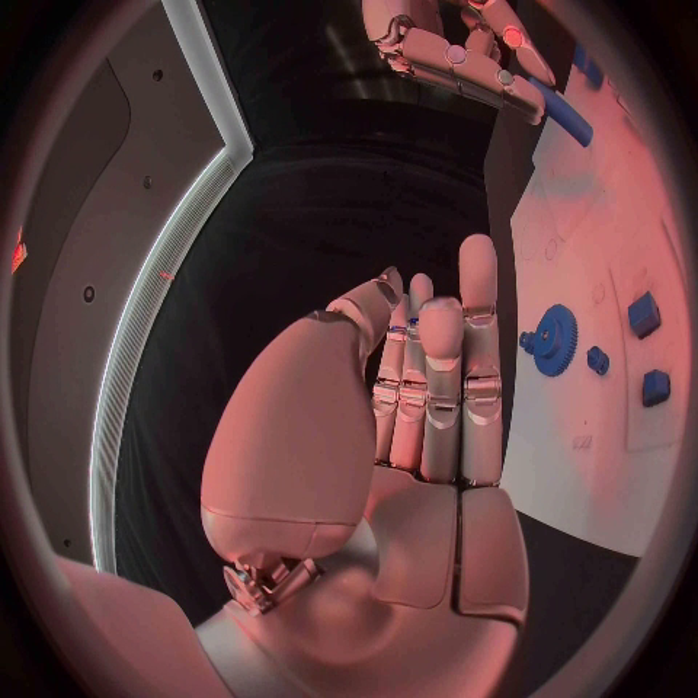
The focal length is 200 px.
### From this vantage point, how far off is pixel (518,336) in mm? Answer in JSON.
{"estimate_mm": 232}

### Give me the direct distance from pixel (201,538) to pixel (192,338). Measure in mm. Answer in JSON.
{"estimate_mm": 693}

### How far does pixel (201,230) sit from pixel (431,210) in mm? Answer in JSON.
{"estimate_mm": 1350}

